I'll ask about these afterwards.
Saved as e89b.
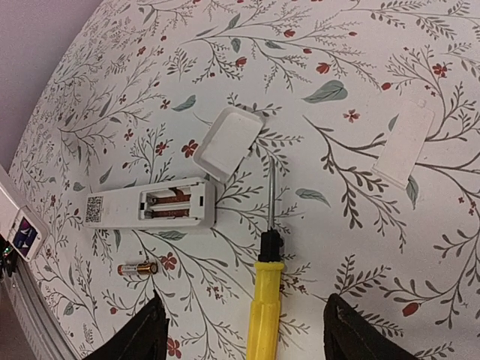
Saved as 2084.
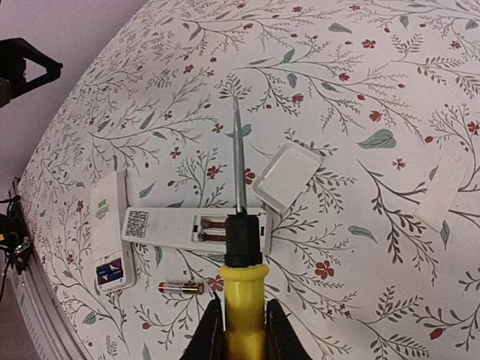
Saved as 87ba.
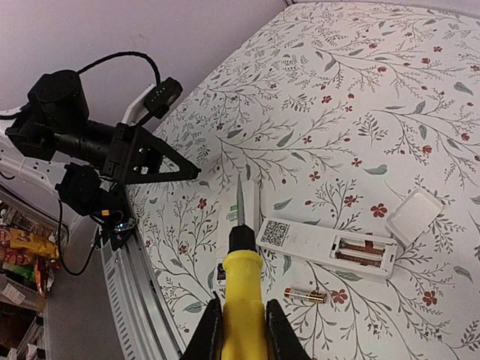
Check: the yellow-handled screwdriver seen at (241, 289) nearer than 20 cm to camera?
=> yes
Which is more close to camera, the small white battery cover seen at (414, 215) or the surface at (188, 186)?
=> I'd say the small white battery cover seen at (414, 215).
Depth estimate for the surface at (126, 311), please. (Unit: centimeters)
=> I'd estimate 35.6 cm.
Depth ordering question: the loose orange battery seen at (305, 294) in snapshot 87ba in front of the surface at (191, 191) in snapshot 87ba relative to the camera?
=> yes
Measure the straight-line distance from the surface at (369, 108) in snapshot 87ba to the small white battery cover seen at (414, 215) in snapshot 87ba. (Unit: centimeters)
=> Around 16.5 cm.
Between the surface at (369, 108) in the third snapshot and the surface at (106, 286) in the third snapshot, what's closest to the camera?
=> The surface at (369, 108) in the third snapshot, it seems.
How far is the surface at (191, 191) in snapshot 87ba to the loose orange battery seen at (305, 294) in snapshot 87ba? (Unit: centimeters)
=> Close to 26.2 cm.
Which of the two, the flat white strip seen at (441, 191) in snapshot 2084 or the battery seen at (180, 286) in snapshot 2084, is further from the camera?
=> The battery is farther.
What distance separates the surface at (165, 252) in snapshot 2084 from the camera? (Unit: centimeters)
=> Roughly 23.2 cm from the viewpoint.
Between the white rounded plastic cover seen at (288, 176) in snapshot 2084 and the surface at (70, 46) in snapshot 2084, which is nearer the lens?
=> The white rounded plastic cover seen at (288, 176) in snapshot 2084 is in front.
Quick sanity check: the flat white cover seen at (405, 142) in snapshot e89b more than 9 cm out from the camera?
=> yes
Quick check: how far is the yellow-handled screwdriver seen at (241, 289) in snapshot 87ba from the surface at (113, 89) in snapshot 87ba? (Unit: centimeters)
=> Best guess: 65.9 cm.
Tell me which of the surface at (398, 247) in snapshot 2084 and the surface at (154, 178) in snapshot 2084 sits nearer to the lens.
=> The surface at (398, 247) in snapshot 2084 is closest.
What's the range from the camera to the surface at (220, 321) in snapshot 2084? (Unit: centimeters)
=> It's 7.5 cm away.
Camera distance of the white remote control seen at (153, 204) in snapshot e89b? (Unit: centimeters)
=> 20.1 cm, roughly.
